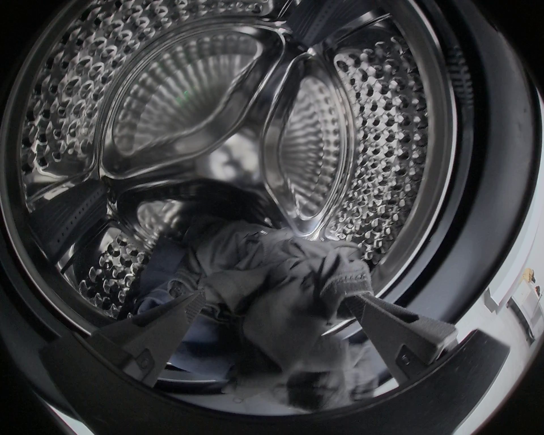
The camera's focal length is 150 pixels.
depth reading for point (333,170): 34 cm
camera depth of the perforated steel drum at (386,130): 19 cm
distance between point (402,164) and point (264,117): 23 cm
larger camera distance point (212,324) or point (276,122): point (276,122)
